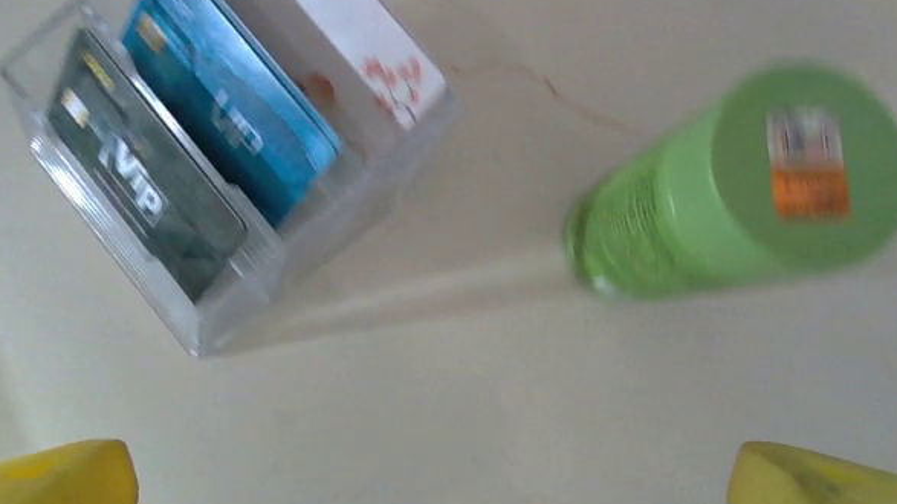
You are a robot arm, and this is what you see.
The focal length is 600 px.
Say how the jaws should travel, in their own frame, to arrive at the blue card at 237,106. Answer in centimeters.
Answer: left by 6.1 centimetres / up by 3.1 centimetres / forward by 11.8 centimetres
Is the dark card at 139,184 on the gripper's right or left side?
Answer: left
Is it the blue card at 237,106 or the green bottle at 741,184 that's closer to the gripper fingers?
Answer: the green bottle
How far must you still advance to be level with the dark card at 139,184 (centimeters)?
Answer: 11.7 centimetres
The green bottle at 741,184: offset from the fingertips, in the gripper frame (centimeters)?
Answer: right by 6.9 centimetres / up by 2.7 centimetres / forward by 5.9 centimetres
